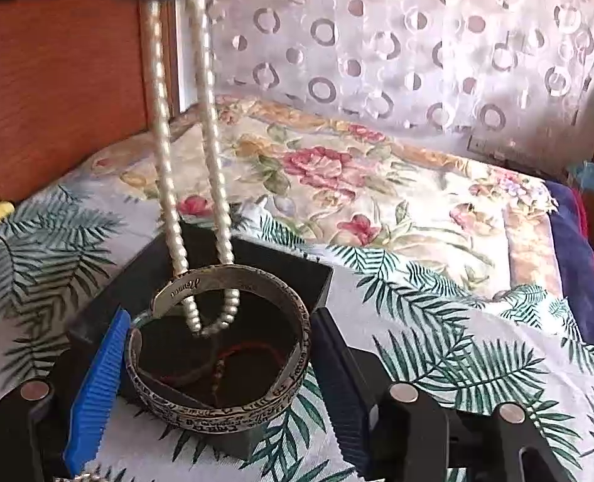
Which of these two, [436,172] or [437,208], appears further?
[436,172]

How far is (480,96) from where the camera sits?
172.1 centimetres

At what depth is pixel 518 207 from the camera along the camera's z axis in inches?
41.43

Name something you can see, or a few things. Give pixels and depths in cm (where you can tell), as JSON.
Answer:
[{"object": "silver bangle", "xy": [221, 361]}, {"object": "black box", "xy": [284, 265], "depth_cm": 26.8}]

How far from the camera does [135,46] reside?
3.580 ft

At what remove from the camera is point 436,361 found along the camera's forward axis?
27.3 cm

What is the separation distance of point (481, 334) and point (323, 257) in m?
0.409

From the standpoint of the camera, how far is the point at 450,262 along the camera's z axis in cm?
81.9

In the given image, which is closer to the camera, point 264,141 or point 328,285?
point 328,285

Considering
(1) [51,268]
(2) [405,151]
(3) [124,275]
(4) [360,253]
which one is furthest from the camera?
(2) [405,151]

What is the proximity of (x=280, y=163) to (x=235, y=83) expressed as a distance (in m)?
1.260

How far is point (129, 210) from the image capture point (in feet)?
1.268

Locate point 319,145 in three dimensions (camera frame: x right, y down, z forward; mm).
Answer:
(80, -306, 1237)

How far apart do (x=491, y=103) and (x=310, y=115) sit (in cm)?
103.2

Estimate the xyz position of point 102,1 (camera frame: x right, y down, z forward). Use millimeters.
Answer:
(-545, -718, 880)

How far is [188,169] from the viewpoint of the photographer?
98.3 centimetres

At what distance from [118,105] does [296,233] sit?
76.5cm

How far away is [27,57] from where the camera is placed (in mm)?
716
